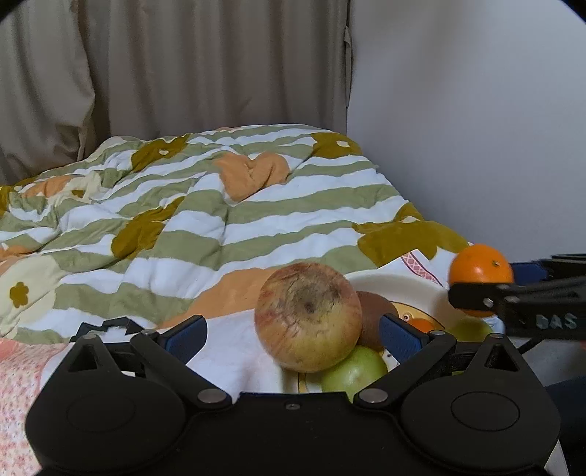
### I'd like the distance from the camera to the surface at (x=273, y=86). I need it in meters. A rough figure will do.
1.08 meters.

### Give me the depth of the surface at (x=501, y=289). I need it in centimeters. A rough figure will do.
12 centimeters.

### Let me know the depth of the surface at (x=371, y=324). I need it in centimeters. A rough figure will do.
21 centimeters.

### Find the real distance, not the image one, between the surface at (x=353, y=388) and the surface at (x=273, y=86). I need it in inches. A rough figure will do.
50 inches.

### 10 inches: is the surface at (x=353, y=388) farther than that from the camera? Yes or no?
No.

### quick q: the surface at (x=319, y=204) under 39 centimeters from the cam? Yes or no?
No.

